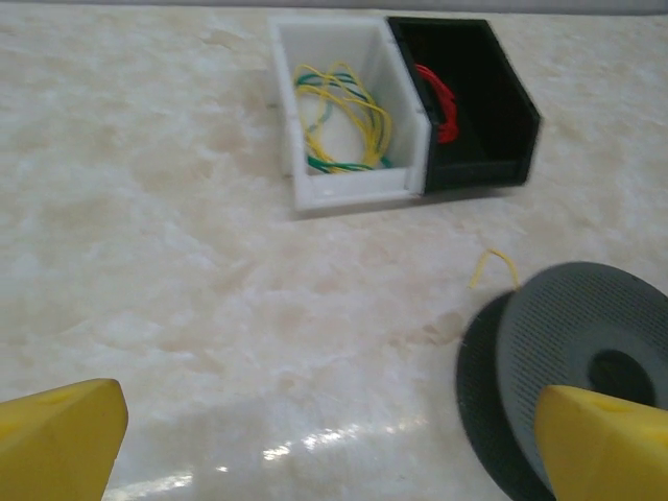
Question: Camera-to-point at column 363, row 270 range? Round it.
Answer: 0.37m

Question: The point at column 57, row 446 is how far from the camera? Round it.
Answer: 0.07m

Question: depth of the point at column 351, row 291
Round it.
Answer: 0.36m

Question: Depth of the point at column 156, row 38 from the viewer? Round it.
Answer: 0.45m

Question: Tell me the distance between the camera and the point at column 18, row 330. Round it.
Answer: 0.30m

